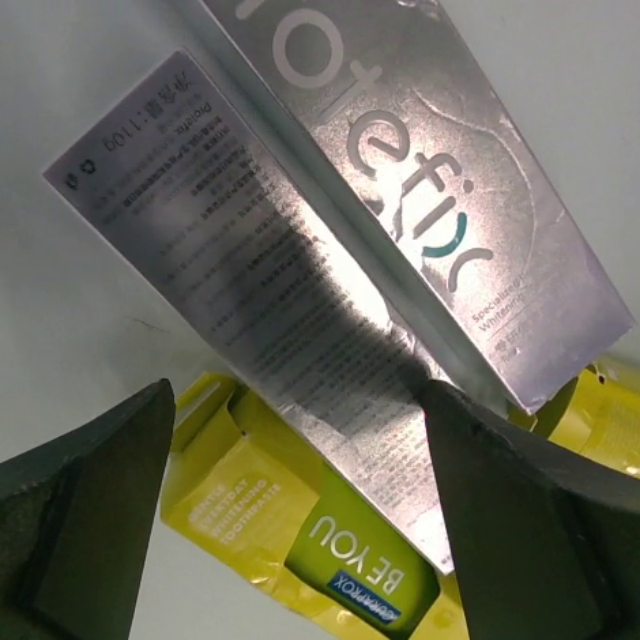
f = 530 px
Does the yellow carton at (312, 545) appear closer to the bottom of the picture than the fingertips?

yep

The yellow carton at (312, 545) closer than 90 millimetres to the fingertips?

yep

